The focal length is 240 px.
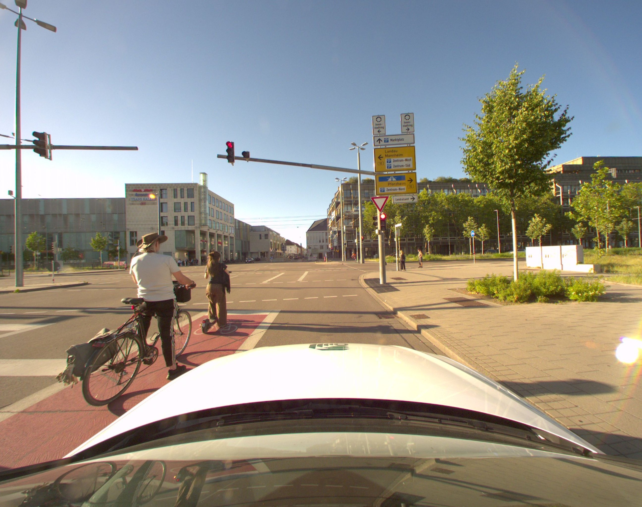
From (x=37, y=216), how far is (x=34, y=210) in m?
1.72

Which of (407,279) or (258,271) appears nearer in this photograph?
(407,279)

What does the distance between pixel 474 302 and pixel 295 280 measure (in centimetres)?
934

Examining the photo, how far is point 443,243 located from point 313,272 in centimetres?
6006

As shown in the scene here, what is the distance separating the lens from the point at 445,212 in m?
57.2

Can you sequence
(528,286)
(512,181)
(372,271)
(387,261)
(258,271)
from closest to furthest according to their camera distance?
(528,286), (512,181), (372,271), (258,271), (387,261)

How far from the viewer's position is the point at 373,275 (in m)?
15.1

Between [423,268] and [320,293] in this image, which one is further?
[423,268]

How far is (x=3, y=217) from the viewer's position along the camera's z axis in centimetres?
5789

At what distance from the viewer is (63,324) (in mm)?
5311

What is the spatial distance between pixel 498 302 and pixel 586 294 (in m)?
1.91

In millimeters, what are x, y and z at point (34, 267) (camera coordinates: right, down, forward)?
(-48075, 2467, 39664)

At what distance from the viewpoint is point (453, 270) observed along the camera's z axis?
16.2 metres

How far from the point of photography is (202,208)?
62.5m

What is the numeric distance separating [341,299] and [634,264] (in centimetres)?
1700

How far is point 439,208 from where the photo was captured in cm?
5811

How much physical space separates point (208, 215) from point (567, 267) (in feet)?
239

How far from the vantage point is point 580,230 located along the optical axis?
4530 cm

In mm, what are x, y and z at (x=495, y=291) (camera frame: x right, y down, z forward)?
(4755, 1081, 6722)

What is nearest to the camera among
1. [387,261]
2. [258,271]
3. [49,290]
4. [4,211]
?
[49,290]

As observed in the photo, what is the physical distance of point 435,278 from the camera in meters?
12.4

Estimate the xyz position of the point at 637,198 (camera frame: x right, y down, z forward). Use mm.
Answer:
(77193, -13022, 59397)

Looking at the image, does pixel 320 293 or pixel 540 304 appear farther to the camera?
pixel 320 293
